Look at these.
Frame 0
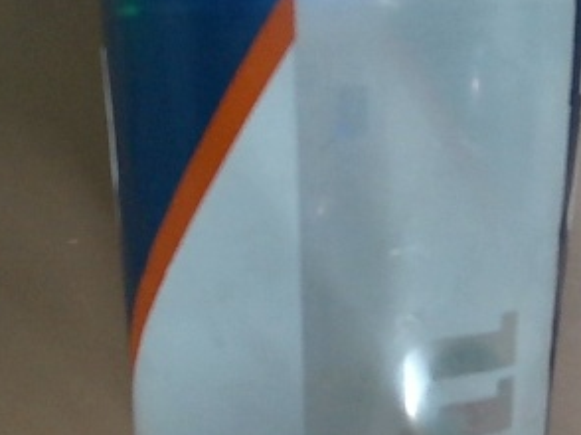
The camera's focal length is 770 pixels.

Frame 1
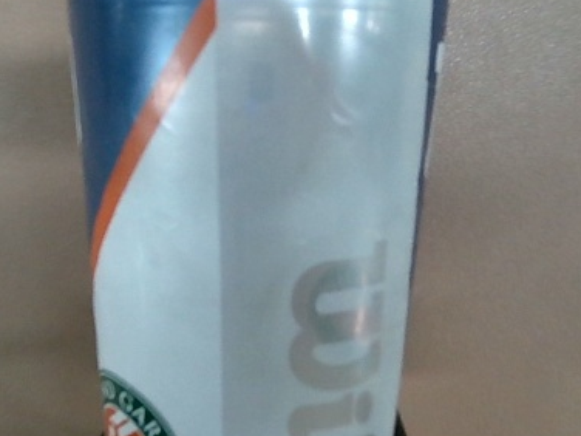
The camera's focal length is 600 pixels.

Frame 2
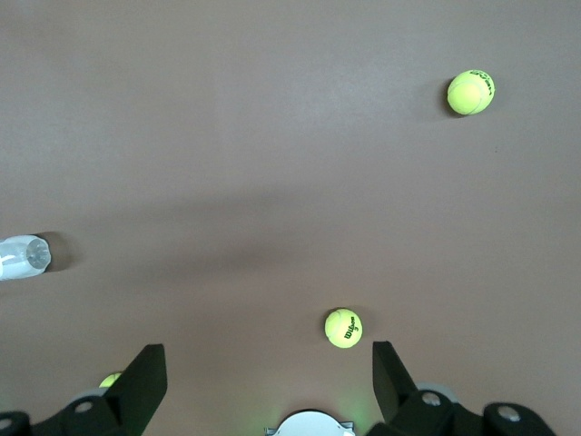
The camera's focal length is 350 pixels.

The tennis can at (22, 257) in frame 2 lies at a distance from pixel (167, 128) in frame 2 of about 33cm.
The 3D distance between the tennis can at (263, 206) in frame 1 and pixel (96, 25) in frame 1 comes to 4cm.
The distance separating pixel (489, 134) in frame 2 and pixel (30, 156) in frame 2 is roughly 80cm.
